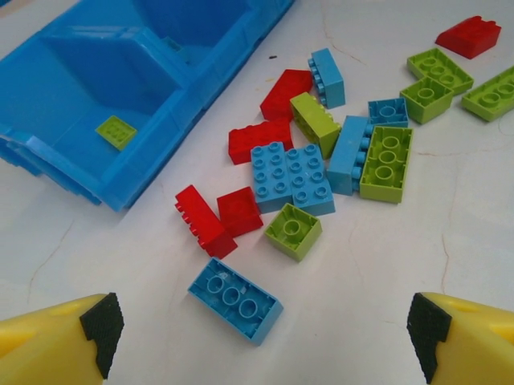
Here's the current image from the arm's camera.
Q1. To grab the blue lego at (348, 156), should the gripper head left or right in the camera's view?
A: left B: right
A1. B

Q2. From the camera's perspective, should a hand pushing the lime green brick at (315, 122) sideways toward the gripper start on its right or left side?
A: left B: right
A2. B

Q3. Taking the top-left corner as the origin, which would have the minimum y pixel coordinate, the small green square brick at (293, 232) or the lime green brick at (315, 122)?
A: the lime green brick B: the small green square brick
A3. A

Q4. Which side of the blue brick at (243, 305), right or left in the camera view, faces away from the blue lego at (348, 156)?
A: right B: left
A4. B

